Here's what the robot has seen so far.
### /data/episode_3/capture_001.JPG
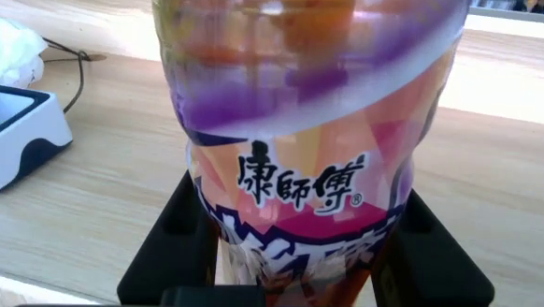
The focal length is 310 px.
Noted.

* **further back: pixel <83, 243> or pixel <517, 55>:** Pixel <517, 55>.
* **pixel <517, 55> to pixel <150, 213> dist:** 62.2 centimeters.
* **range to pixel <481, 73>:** 54.8 centimeters.
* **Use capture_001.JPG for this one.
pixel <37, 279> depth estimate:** 23.3 centimeters.
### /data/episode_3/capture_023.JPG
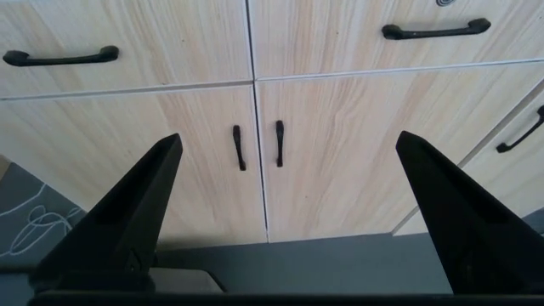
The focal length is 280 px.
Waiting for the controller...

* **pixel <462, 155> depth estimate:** 61.5 centimeters.
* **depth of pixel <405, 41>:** 31.6 centimeters.
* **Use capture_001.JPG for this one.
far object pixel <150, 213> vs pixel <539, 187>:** Pixel <539, 187>.
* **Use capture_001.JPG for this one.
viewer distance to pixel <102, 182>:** 32.7 centimeters.
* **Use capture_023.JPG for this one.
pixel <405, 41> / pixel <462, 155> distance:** 42.6 centimeters.
